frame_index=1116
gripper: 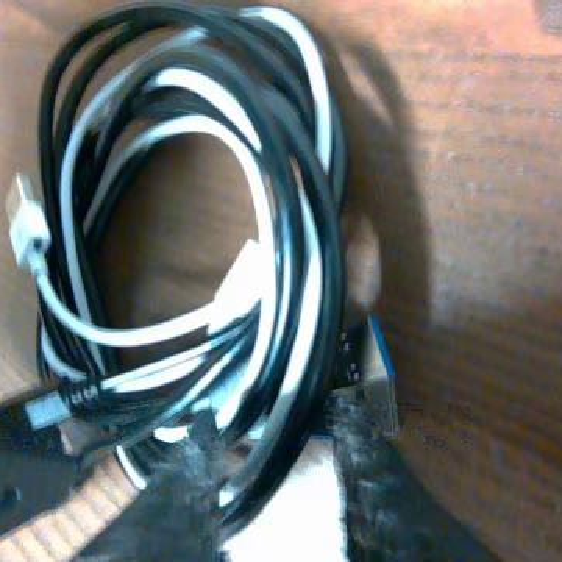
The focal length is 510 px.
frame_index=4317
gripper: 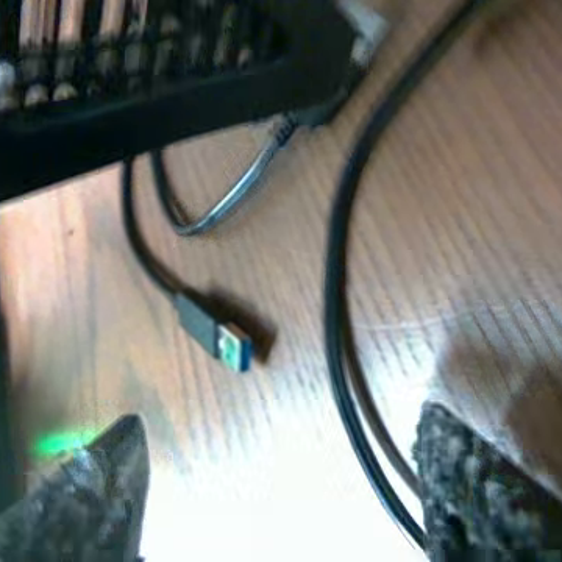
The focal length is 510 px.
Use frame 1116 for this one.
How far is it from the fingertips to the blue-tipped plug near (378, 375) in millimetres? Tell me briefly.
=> Estimated at 27 millimeters.
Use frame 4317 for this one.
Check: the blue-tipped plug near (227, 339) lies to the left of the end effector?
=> yes
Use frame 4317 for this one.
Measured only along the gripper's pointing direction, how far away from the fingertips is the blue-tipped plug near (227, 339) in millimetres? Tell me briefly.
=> 64 millimeters along the approach axis.
